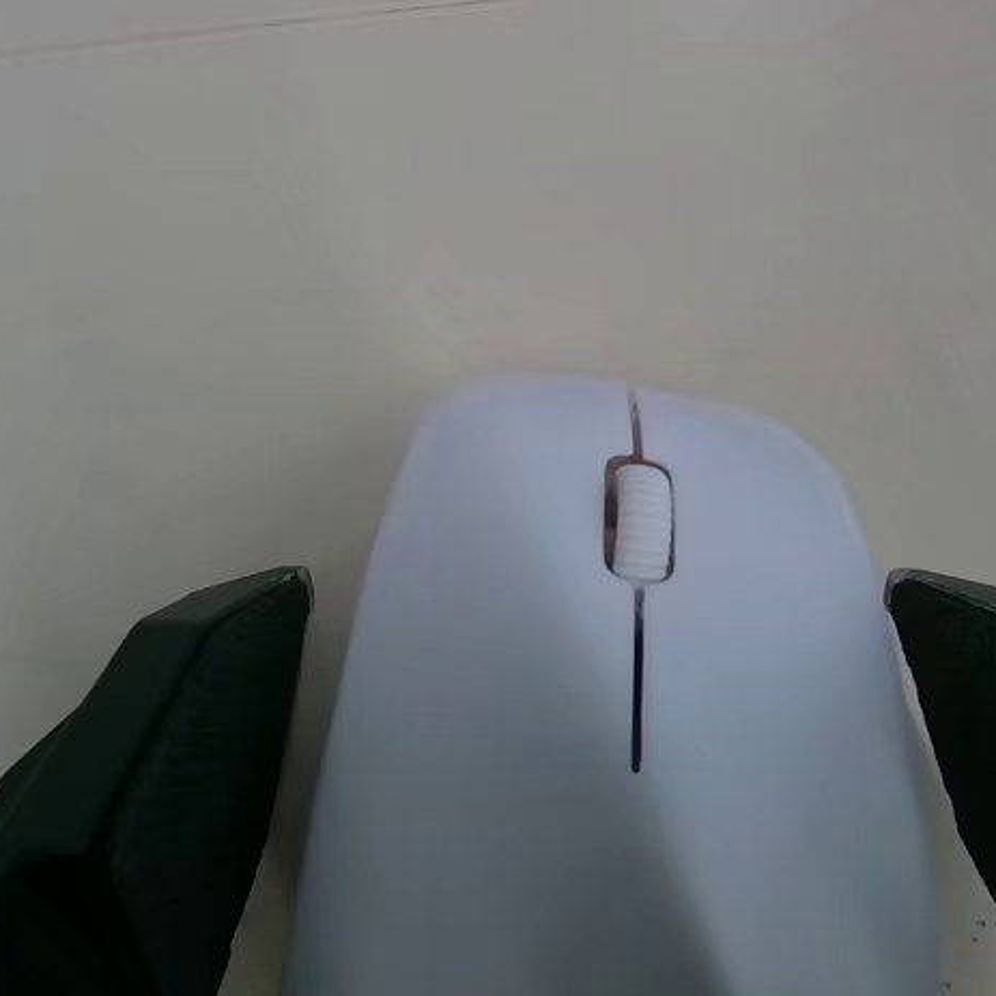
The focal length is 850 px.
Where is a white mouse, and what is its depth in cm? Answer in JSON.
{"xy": [558, 844], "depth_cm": 7.3}
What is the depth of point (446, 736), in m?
0.078
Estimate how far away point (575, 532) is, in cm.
9.0
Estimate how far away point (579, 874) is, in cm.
7.2
